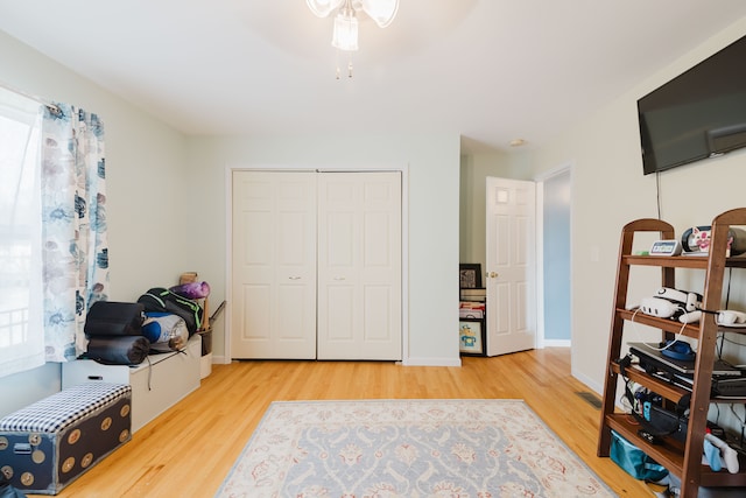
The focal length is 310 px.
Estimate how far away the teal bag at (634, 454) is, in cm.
167.3
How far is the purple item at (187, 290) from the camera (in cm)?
289.3
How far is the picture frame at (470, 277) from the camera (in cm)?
384.2
